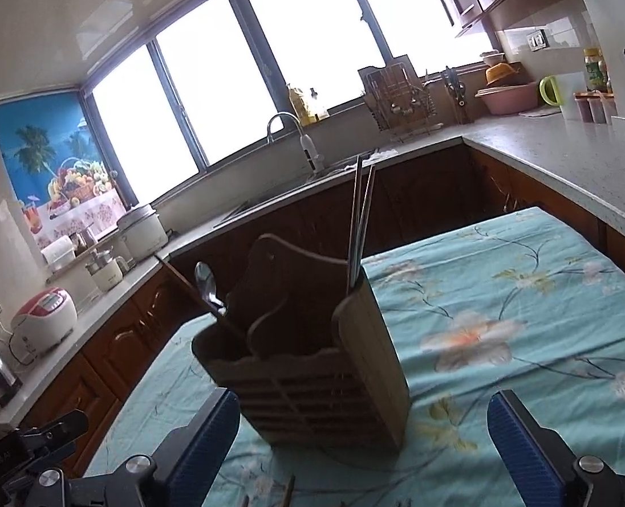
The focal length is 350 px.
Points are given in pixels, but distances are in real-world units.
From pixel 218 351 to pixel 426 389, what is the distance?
0.180 meters

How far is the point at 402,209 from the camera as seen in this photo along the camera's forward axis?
4.085 ft

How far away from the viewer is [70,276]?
1.491 m

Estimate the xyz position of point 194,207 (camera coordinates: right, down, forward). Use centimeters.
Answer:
(-72.5, -29.4, 206.3)

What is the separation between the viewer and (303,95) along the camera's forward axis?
67.10 inches

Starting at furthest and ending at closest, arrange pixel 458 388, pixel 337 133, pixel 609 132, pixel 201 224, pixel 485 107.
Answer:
1. pixel 201 224
2. pixel 337 133
3. pixel 485 107
4. pixel 609 132
5. pixel 458 388

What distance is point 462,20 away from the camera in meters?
1.170

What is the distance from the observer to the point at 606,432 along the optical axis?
14.8cm

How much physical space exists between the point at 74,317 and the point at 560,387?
1502 millimetres

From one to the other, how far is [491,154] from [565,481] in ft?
2.957

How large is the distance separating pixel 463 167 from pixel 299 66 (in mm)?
1130

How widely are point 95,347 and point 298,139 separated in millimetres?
1363

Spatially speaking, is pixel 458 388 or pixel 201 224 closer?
pixel 458 388

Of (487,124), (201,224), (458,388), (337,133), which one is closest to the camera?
(458,388)

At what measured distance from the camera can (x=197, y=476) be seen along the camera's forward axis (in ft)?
0.249

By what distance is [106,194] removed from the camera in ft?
6.739

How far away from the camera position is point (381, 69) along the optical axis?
1.443 metres

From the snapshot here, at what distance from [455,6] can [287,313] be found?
61.70 inches

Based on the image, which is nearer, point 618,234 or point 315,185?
point 618,234

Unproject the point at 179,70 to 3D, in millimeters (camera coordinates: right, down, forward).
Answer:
(-850, -1148, 1862)

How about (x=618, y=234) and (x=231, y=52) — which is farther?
(x=231, y=52)

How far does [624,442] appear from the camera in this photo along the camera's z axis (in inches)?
5.23

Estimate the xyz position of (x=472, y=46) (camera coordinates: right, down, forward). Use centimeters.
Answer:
(78.6, -112.8, 148.3)
